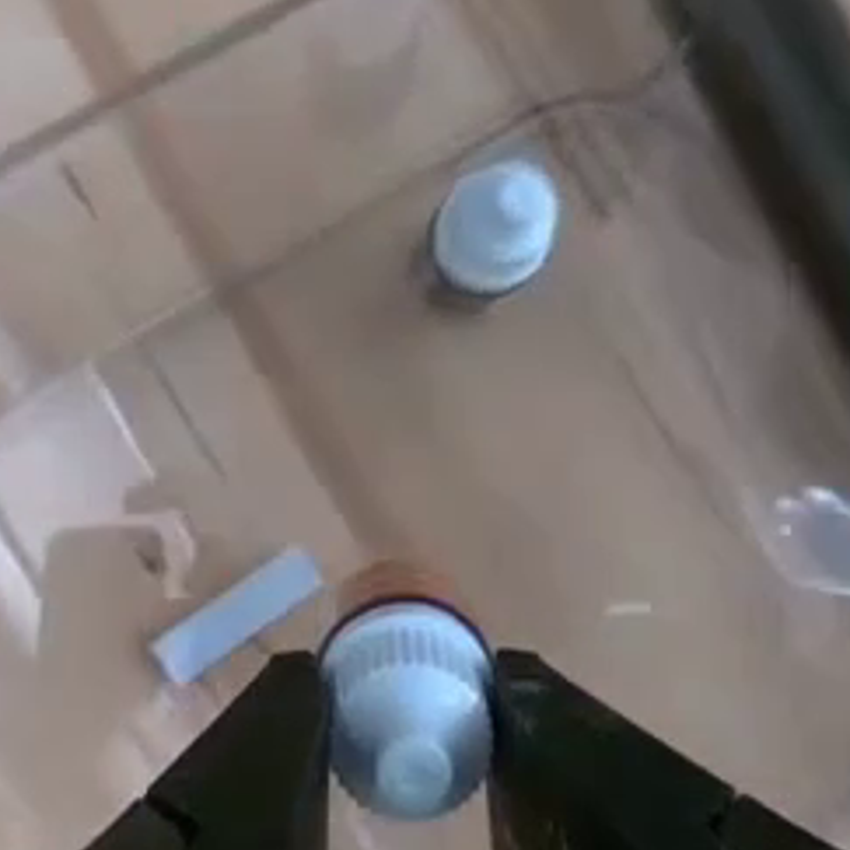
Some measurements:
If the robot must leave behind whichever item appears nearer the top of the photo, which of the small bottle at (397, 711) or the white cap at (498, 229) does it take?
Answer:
The small bottle
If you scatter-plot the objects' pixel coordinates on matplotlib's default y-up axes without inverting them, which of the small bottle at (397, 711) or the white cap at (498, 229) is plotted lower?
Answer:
The white cap
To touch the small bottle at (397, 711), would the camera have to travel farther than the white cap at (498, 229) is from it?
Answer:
No
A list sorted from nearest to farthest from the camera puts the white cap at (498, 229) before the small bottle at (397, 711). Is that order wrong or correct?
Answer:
Wrong
